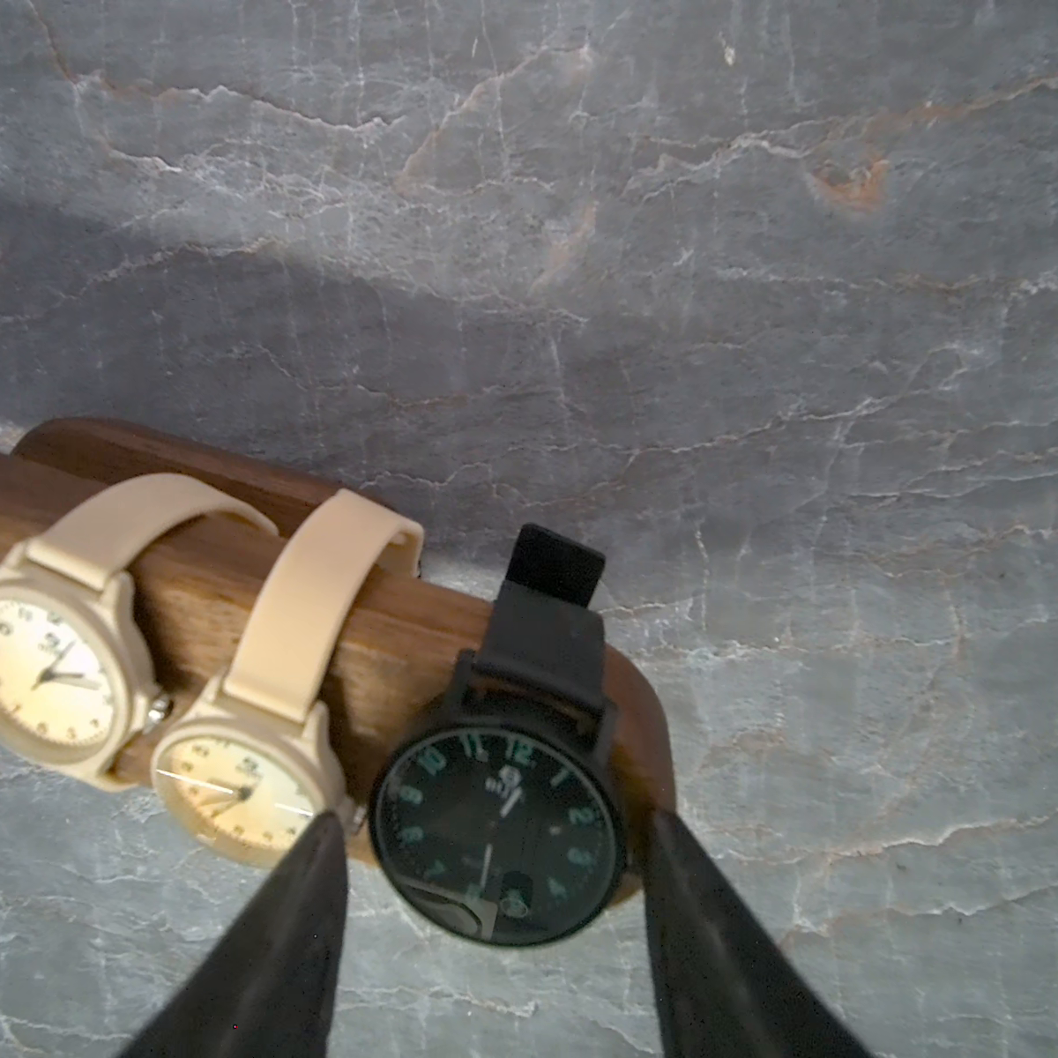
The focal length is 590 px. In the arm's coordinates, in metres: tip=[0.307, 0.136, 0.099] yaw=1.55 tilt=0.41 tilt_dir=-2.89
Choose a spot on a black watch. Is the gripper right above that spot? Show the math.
Black watch: at (502, 824)
Going straight down, the gripper lands at: (492, 852)
Offset right in the picture ~ 0.002 m
Offset up in the picture ~ 0.006 m
Picture right, in the arm's axes = (cos(yaw), sin(yaw)) = (cos(1.55), sin(1.55)) = (0.021, 1.000)
Picture up, in the arm's axes = (-sin(yaw), cos(yaw)) = (-1.000, 0.021)
Move = offset right * picture right + offset up * picture up = 0.002 * (0.021, 1.000) + 0.006 * (-1.000, 0.021) = (-0.006, 0.002) m
New position = tip + move = (0.307, 0.136) + (-0.006, 0.002) = (0.301, 0.138) m
Length of the move = sqrt((-0.006)**2 + 0.002**2) = 0.006 m
Lined up (within 0.02 m)? 0.006 < 0.02, so yes
